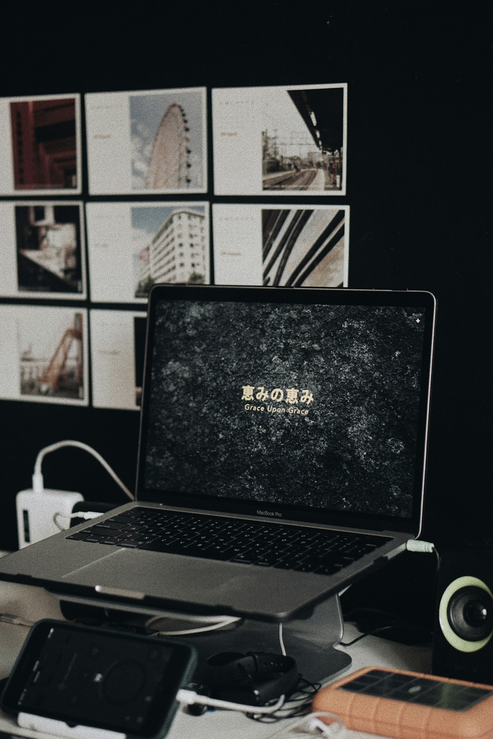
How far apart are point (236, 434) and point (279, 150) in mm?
426

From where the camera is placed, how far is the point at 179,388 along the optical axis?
4.19 ft

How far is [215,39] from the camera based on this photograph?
1.38 metres

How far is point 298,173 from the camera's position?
134 centimetres

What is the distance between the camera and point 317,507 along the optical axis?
1188 millimetres

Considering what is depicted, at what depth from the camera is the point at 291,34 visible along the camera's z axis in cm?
132

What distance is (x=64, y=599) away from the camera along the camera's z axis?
1.21 metres

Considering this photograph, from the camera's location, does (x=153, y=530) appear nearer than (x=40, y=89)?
Yes

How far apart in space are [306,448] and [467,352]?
26cm

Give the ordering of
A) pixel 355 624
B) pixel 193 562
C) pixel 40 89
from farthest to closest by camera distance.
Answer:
1. pixel 40 89
2. pixel 355 624
3. pixel 193 562

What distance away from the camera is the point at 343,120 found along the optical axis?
1298 mm

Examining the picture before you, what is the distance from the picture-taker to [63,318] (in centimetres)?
156

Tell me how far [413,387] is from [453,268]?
208 millimetres

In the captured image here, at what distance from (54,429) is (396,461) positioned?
68 centimetres

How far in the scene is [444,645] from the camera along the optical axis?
1090mm

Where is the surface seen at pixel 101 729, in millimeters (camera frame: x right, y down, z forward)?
(-145, 361, 927)

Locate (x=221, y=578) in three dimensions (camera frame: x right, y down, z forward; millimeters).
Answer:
(-28, 234, 1036)

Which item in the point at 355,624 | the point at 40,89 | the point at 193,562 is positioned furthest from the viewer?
the point at 40,89

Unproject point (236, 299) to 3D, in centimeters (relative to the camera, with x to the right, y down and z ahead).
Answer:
(-1, -10, 126)

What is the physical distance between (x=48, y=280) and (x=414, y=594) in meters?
0.78

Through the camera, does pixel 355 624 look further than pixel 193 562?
Yes

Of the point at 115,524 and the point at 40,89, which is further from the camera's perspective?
the point at 40,89

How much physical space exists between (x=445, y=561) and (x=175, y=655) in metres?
0.35
